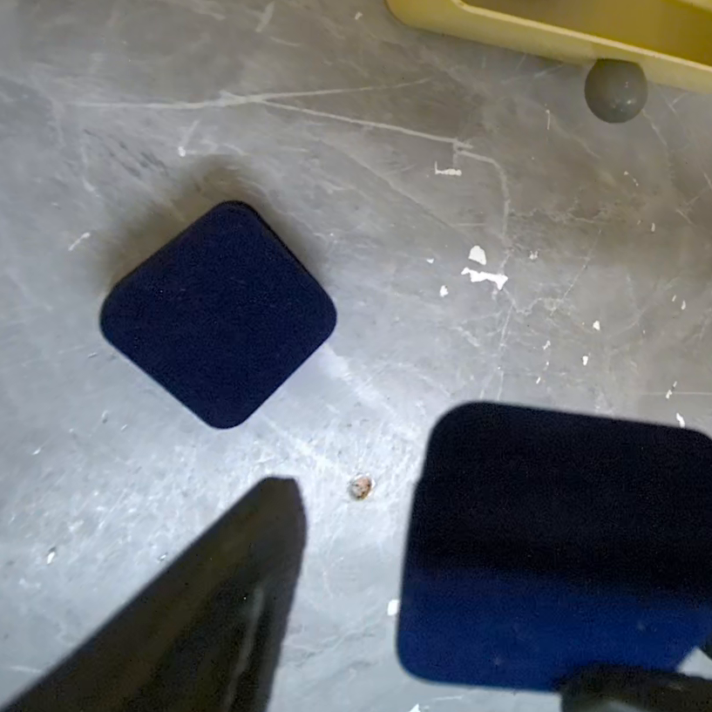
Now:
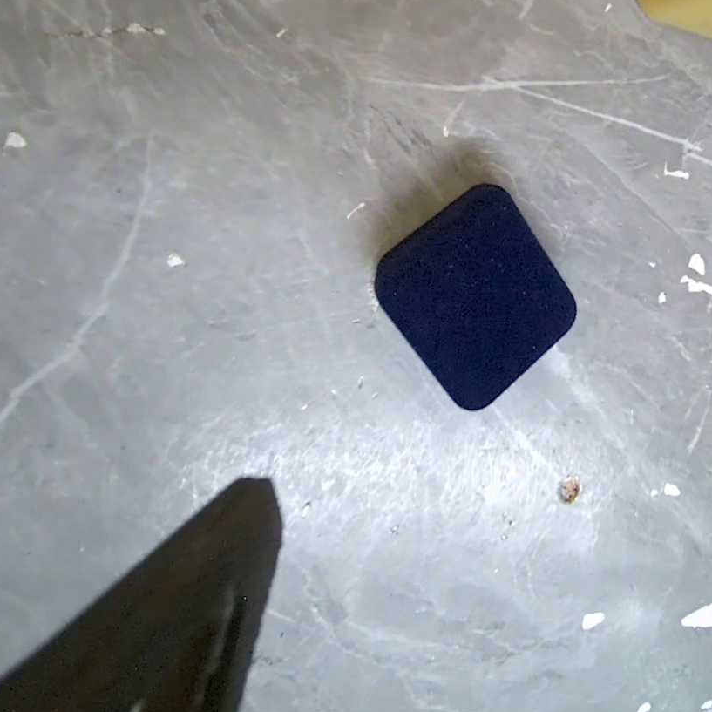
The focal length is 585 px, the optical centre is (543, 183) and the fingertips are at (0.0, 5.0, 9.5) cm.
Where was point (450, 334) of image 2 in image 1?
[190, 356]
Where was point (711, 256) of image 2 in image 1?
[492, 246]
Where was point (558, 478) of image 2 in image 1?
[347, 477]
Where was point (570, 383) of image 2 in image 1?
[352, 384]
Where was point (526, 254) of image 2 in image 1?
[274, 267]
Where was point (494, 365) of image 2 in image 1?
[247, 381]
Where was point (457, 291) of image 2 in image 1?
[193, 313]
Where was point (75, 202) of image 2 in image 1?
out of view
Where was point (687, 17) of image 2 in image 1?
[438, 23]
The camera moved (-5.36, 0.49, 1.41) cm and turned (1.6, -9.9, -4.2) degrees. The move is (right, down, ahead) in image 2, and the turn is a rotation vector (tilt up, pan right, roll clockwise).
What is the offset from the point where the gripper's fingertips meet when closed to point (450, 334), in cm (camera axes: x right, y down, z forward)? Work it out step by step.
Same point in image 1: (190, 356)
Lens distortion: small
Corrected for the turn = (190, 356) rotated by (-1.6, 9.9, 4.2) degrees = (303, 338)
Parallax in x = 303 - 450 = -147 px
Pixels from centre = 303 - 543 = -240 px
Depth = (focal length · move right - pixels from centre · move ahead) / parallax = (585 · (-5.36) - (-240) · 1.41) / (-147) = (-3135.6 - (-338.4)) / (-147) = -2797.2 / (-147) = 19.0 cm
Right of the camera ≈ -3.0 cm
Down from the camera ≈ 4.6 cm
Offset = (right, down, depth) - fingertips = (-3.0, 4.6, 19.0) - (0.0, 5.0, 9.5) = (-3.0, -0.4, 9.5) cm
Between the fingers? no
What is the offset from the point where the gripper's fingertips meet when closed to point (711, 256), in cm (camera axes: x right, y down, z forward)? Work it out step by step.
Same point in image 1: (492, 246)
Lens distortion: small
Corrected for the turn = (492, 246) rotated by (-1.6, 9.9, 4.2) degrees = (588, 262)
Parallax in x = 588 - 711 = -123 px
Pixels from centre = 588 - 543 = 45 px
Depth = (focal length · move right - pixels from centre · move ahead) / parallax = (585 · (-5.36) - 45 · 1.41) / (-123) = (-3135.6 - 63.45) / (-123) = -3199.05 / (-123) = 26.0 cm
Right of the camera ≈ 7.4 cm
Down from the camera ≈ 3.1 cm
Offset = (right, down, depth) - fingertips = (7.4, 3.1, 26.0) - (0.0, 5.0, 9.5) = (7.4, -1.9, 16.5) cm
Between the fingers? no
